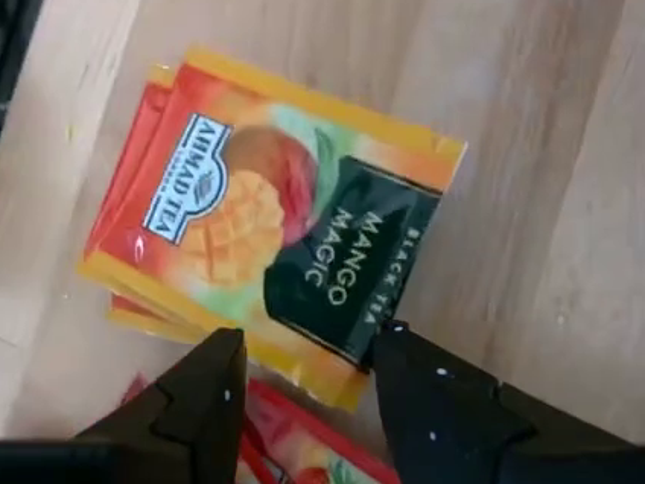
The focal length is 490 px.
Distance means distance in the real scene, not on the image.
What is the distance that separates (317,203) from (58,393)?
4.21 inches

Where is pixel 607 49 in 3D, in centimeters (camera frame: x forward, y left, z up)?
(12.8, -6.7, 4.6)

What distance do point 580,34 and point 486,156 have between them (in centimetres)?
3.6

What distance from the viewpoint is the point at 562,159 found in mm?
126

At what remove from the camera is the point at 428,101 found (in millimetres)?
136

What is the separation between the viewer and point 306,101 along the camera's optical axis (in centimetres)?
12.0

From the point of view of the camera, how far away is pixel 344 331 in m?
0.114

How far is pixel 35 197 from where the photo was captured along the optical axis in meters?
0.162

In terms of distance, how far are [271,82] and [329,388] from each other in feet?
0.247

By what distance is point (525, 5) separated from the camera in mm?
133

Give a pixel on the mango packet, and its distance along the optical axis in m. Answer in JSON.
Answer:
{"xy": [277, 251], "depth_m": 0.118}

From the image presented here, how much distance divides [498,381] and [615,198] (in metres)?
0.067

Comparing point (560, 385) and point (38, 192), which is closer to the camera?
point (560, 385)

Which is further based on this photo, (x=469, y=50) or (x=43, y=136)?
(x=43, y=136)

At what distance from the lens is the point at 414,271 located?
13.0 centimetres

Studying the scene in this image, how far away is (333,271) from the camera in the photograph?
115mm

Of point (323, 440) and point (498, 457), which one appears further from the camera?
point (323, 440)

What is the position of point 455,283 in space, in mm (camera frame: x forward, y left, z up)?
(127, -33, -10)
